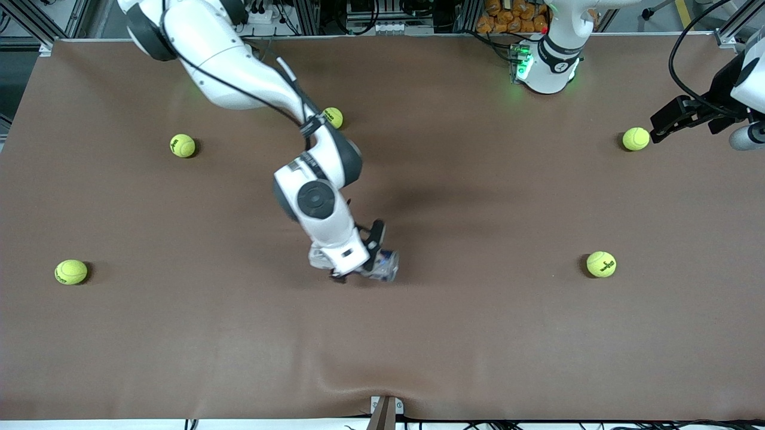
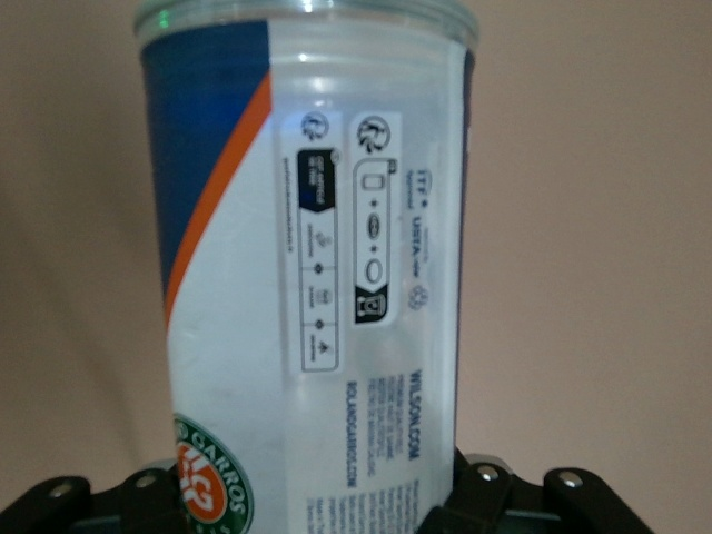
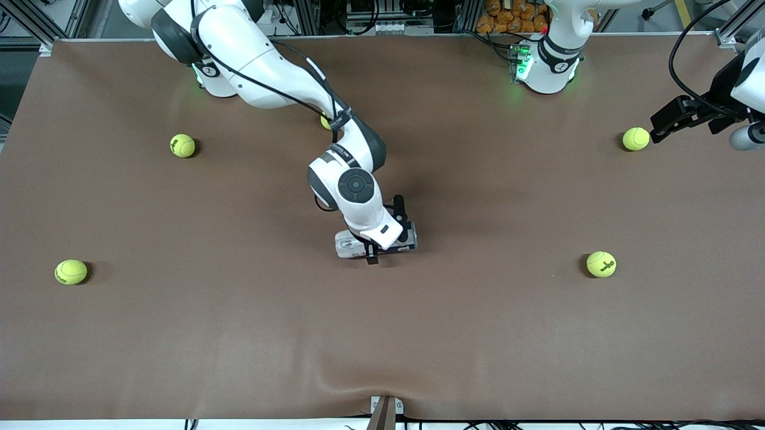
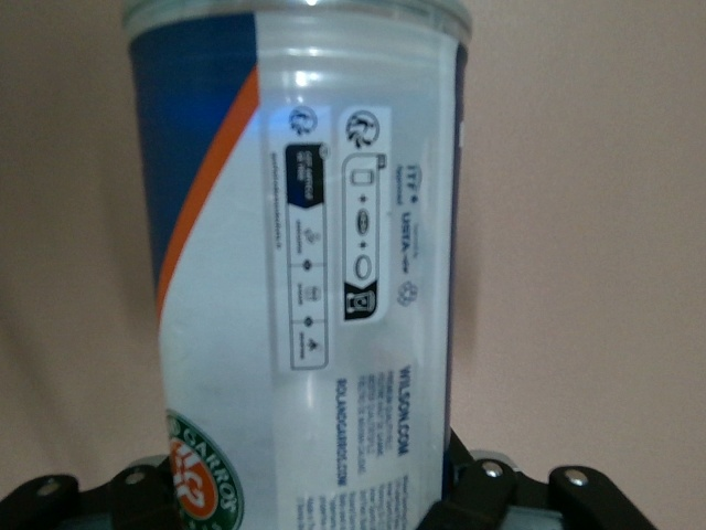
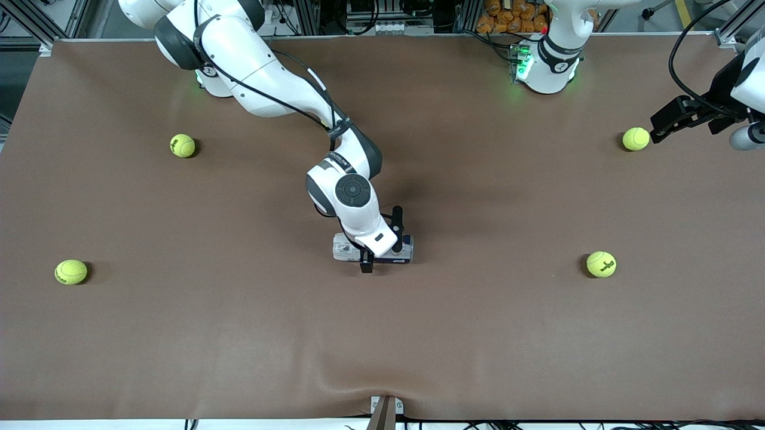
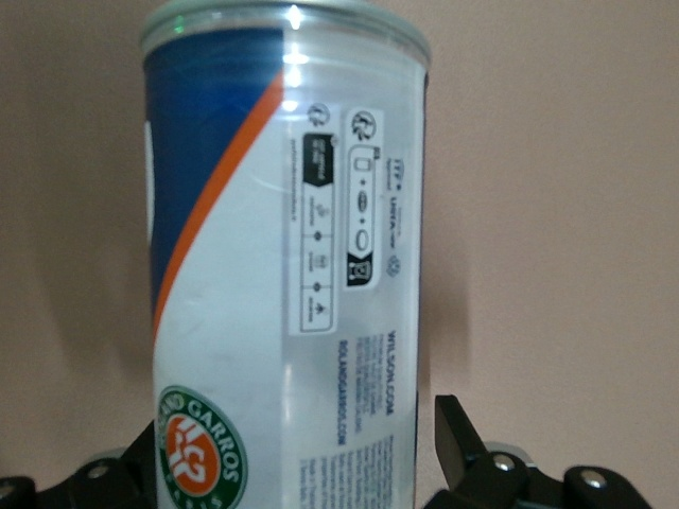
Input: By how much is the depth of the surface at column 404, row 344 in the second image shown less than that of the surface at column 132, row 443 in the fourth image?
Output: 8.8cm
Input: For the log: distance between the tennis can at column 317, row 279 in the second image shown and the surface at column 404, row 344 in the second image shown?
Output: 2.4cm
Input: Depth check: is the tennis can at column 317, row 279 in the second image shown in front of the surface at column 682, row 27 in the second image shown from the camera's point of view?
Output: yes
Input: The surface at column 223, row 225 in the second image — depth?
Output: 8.4cm
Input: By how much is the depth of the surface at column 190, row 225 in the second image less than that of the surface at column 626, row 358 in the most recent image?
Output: 8.8cm
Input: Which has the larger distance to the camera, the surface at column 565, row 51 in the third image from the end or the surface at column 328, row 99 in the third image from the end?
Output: the surface at column 565, row 51 in the third image from the end
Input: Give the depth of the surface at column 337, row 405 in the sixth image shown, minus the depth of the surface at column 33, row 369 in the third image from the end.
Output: -8.6cm
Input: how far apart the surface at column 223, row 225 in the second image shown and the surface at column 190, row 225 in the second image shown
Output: 0.7cm
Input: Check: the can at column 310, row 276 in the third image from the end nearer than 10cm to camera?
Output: yes
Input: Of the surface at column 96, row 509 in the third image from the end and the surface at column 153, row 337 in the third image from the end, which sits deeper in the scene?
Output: the surface at column 153, row 337 in the third image from the end
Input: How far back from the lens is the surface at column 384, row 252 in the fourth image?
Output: 8.4cm
